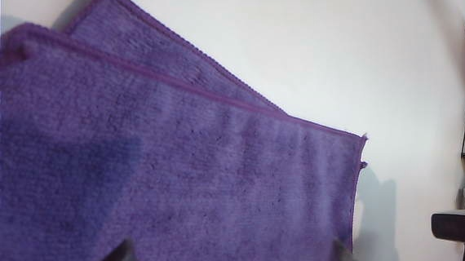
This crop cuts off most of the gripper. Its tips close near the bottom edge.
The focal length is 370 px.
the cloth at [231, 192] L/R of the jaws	left
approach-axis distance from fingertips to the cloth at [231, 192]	4.0 in
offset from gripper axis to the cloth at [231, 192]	0.5 in to the left / 2.9 in down
